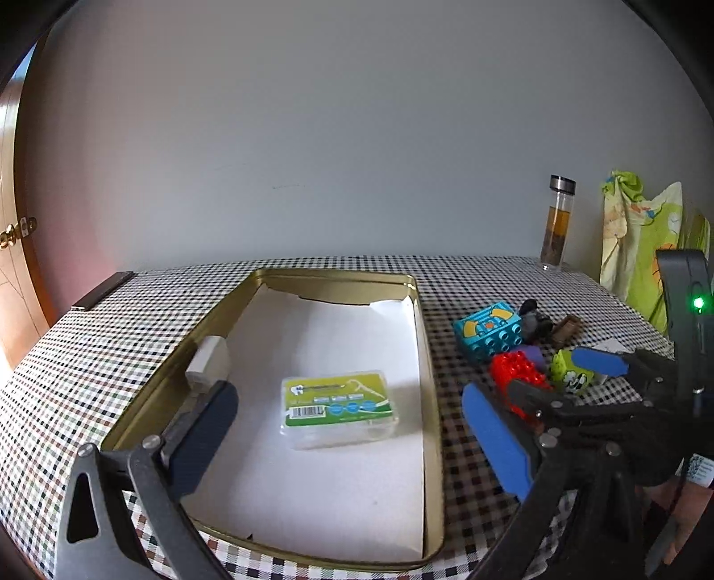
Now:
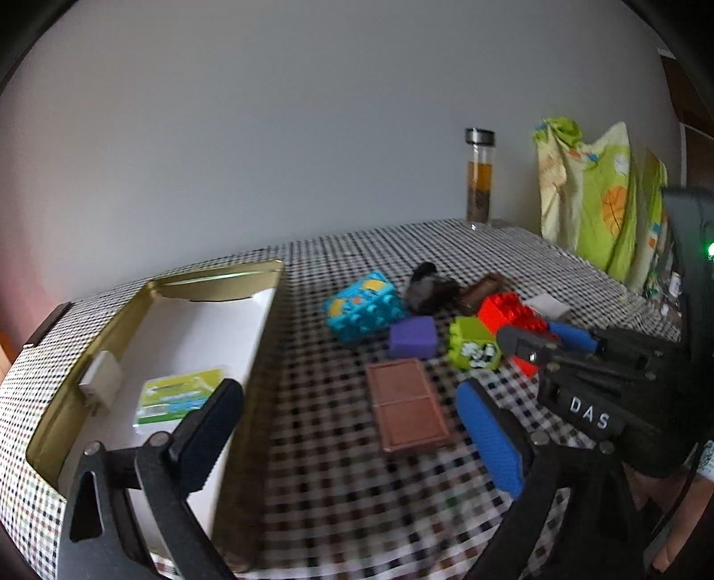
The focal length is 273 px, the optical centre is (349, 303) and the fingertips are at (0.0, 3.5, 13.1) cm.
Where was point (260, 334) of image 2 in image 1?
[424, 346]
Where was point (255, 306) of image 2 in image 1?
[378, 315]
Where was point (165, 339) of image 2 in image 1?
[277, 332]
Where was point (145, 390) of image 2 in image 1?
[286, 388]
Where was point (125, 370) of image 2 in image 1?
[232, 361]
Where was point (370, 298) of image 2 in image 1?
[501, 325]
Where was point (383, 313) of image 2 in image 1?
[509, 339]
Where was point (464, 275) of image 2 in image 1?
[548, 313]
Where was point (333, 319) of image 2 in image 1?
[469, 339]
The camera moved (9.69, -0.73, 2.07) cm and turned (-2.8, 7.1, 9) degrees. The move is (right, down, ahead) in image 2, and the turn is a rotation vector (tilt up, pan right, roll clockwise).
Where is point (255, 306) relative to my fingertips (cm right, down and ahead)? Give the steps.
Match in image 1: (378, 315)
Lens distortion: small
With the camera's turn undone = (378, 315) rotated by (2.8, -7.1, -9) degrees = (345, 300)
Shift in x = 345 - 255 = 90 px
Pixels from centre = 345 - 349 = -4 px
Depth = (focal length * move right - pixels from centre * move ahead) / shift = (273 * 9.69 - (-4) * 2.07) / 90 = (2645.37 - (-8.28)) / 90 = 2653.65 / 90 = 29.5 cm
Right of the camera: about -10.6 cm
Down from the camera: about 0.3 cm
Offset = (right, down, depth) - fingertips = (-10.6, 0.3, 29.5) - (0.0, 3.5, 13.1) = (-10.6, -3.2, 16.4) cm
Between the fingers? no
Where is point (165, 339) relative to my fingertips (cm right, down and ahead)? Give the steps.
Match in image 1: (277, 332)
Lens distortion: too large to triangulate
Depth: about 24.6 cm
Right of the camera: about -20.1 cm
Down from the camera: about 3.8 cm
Offset = (right, down, depth) - fingertips = (-20.1, 3.8, 24.6) - (0.0, 3.5, 13.1) = (-20.1, 0.3, 11.5) cm
Between the fingers? no
